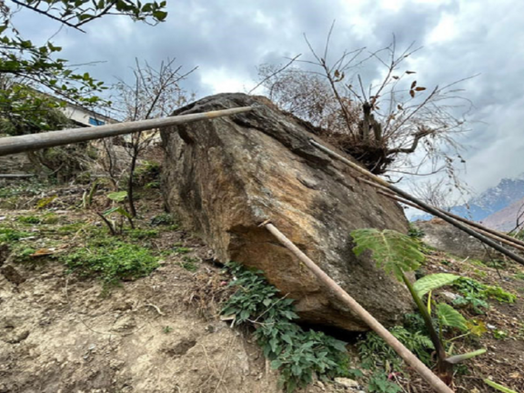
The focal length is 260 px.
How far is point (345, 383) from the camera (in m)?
1.546
